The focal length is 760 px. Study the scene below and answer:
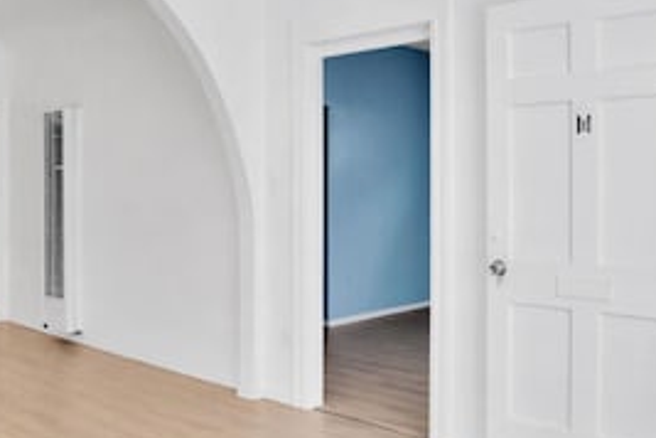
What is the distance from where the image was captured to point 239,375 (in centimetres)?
482

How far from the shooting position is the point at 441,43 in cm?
388

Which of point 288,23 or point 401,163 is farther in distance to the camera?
point 401,163

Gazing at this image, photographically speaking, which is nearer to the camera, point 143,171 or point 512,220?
point 512,220

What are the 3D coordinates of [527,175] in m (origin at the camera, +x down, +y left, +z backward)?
(-0.20, -0.87, -3.61)

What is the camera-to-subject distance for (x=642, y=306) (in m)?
3.34

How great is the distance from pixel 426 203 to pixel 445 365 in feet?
14.5

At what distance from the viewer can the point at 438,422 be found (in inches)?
158

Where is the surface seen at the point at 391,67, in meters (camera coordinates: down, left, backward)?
(-1.52, -0.60, -7.75)

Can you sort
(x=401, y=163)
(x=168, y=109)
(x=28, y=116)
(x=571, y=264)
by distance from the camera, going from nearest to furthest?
(x=571, y=264), (x=168, y=109), (x=28, y=116), (x=401, y=163)

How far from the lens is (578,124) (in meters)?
3.45

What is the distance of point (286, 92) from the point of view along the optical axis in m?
4.52

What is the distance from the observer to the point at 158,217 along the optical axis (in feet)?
17.9

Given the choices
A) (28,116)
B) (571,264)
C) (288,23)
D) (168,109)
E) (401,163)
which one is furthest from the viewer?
(401,163)

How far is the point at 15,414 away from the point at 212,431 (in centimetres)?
118

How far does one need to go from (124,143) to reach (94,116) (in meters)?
0.46

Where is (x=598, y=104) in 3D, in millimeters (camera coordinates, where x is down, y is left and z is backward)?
(-487, -1105, -3404)

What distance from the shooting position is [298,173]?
4518mm

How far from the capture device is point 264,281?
15.4ft

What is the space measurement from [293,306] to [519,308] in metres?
1.42

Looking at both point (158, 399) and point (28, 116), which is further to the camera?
point (28, 116)

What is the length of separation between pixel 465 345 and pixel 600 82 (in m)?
1.39

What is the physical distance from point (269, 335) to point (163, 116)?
1.81 metres
